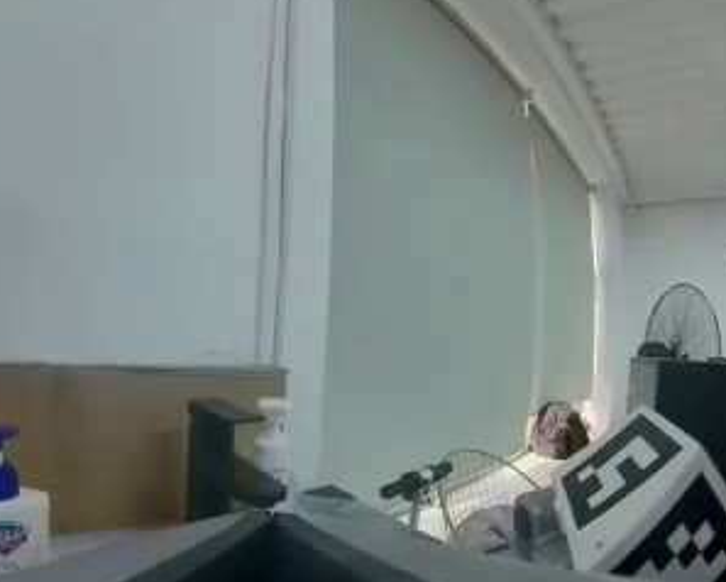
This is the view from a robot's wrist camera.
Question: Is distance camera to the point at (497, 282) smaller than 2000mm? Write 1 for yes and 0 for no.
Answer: 1

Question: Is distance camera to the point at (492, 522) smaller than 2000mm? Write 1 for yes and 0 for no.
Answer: 1

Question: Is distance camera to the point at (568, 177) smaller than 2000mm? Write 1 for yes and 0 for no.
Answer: 0

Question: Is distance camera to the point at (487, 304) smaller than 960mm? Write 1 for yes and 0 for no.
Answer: 0

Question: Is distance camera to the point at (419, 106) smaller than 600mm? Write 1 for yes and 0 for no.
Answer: 0

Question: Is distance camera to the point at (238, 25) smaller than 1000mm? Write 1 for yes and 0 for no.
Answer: 1

